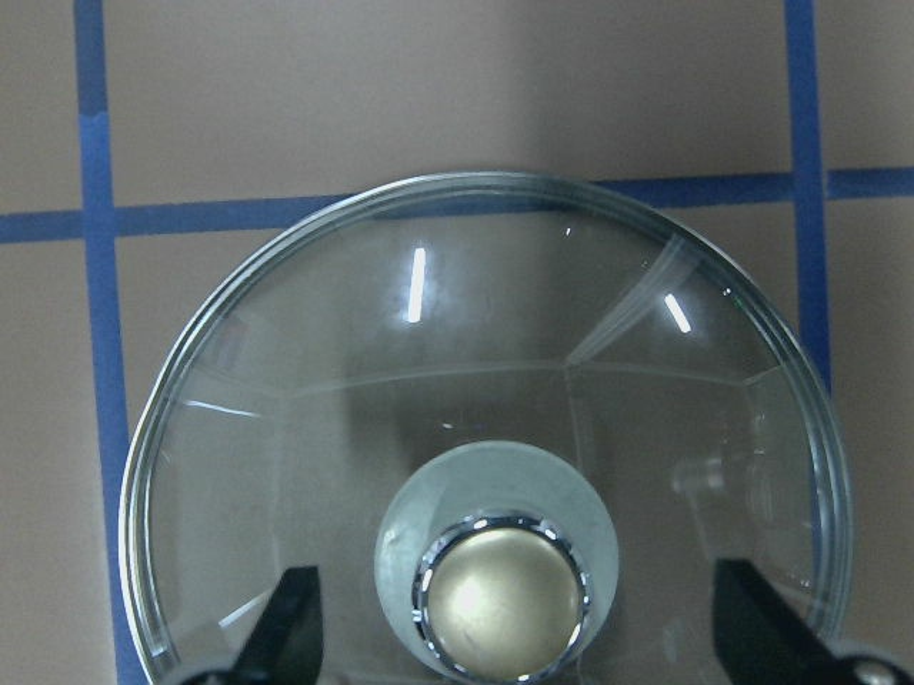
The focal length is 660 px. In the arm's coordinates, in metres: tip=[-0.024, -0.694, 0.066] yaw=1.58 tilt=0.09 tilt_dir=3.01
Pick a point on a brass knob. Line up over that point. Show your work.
Brass knob: at (500, 605)
Where the gripper would land: (511, 581)
Error right in the image ≈ -0.003 m
Error up in the image ≈ -0.005 m
Image right, in the arm's axes = (cos(yaw), sin(yaw)) = (cos(1.58), sin(1.58)) = (-0.009, 1.000)
Image up, in the arm's axes = (-sin(yaw), cos(yaw)) = (-1.000, -0.009)
Move = error right × image right + error up × image up = -0.003 × (-0.009, 1.000) + (-0.005) × (-1.000, -0.009) = (0.005, -0.003) m
New position = tip + move = (-0.024, -0.694) + (0.005, -0.003) = (-0.019, -0.697) m
Length of the move = √(0.005² + (-0.003)²) = 0.006 m
Already lined up (within 0.02 m)? 0.006 < 0.02, so yes
